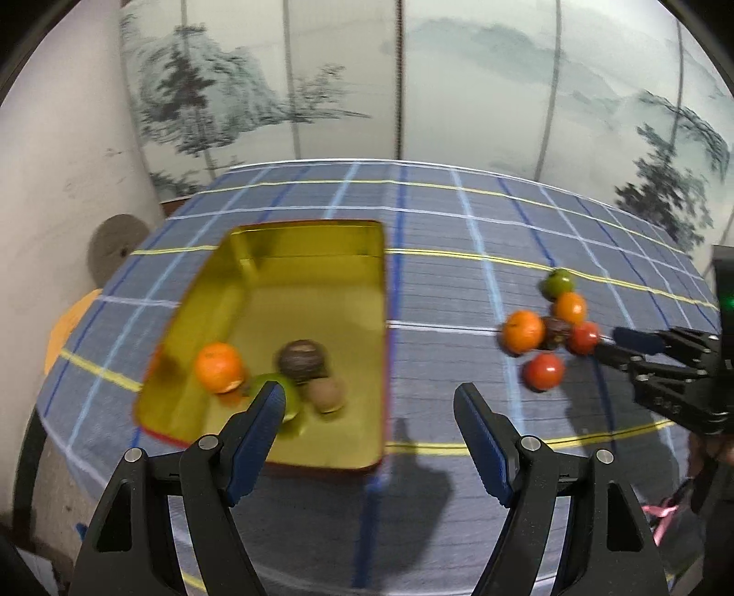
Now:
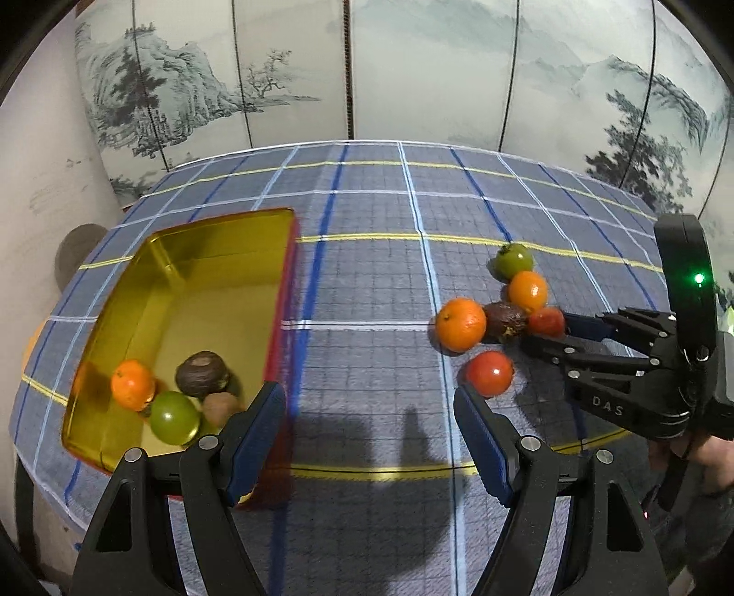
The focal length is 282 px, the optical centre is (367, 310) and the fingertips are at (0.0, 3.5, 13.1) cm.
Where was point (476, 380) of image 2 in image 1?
[534, 377]
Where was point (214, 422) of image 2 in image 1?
[321, 404]
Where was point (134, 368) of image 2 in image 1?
[225, 350]
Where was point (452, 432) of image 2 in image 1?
[516, 417]
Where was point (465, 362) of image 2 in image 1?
[525, 363]
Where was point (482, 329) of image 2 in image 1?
[541, 335]
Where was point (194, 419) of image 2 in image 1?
[297, 401]
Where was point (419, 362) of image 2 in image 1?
[488, 360]
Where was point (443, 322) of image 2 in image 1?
[510, 329]
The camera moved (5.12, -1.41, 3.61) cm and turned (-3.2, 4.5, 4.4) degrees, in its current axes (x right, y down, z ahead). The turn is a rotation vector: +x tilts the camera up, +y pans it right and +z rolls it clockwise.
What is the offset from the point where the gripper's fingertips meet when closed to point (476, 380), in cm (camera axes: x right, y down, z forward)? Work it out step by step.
In image 1: (534, 377)
Lens distortion: too large to triangulate
Depth ≈ 16.5 cm
Right of the camera ≈ 6.9 cm
Down from the camera ≈ 4.5 cm
From the fingertips = (right, down, depth) - fingertips = (6.9, 4.5, 16.5) - (0.0, 3.5, 13.1) = (6.9, 1.0, 3.4) cm
Between the fingers? no
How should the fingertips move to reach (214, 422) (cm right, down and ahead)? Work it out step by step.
In image 1: (321, 404)
Lens distortion: too large to triangulate
Depth ≈ 14.7 cm
Right of the camera ≈ -9.6 cm
Down from the camera ≈ 7.0 cm
From the fingertips = (right, down, depth) - fingertips = (-9.6, 7.0, 14.7) - (0.0, 3.5, 13.1) = (-9.6, 3.5, 1.6) cm
Between the fingers? no
